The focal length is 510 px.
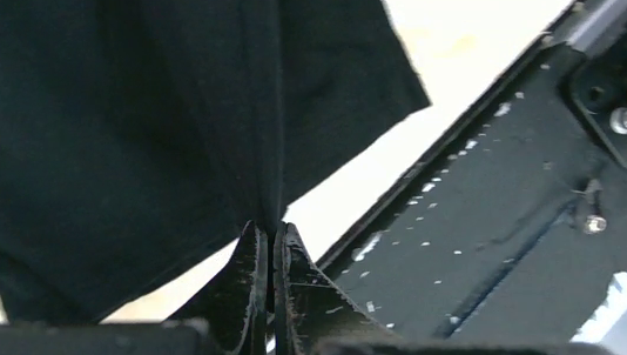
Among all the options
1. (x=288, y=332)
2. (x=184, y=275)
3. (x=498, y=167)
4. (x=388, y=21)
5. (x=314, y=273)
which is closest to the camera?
(x=288, y=332)

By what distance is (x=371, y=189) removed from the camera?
23.9 cm

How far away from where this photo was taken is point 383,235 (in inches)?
9.48

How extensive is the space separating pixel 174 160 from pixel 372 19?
108 mm

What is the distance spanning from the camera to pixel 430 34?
0.242 metres

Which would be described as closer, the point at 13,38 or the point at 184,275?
the point at 13,38

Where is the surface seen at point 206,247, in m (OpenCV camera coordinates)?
(-0.046, 0.030, 0.212)

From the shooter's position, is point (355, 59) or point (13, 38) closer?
point (13, 38)

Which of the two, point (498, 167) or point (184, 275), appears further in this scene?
point (498, 167)

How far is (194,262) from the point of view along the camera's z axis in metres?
0.213

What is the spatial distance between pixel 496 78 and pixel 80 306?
216 mm

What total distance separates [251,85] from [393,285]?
4.52 inches

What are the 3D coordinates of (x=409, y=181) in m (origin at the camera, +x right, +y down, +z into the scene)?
(0.045, 0.002, 0.244)

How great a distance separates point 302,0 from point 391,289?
13.8 centimetres

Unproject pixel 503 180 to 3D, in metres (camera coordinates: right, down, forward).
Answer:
(0.092, 0.001, 0.257)

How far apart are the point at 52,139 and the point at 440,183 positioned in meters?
0.173

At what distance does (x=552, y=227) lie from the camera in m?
0.263

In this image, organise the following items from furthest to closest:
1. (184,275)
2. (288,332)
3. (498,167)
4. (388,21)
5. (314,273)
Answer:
1. (498,167)
2. (388,21)
3. (184,275)
4. (314,273)
5. (288,332)

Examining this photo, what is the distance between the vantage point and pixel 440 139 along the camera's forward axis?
0.249 m

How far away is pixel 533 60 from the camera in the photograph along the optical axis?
0.260 metres

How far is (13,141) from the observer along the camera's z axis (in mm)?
184

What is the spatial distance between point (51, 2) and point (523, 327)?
10.23 inches

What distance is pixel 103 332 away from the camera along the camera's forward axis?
0.109ft
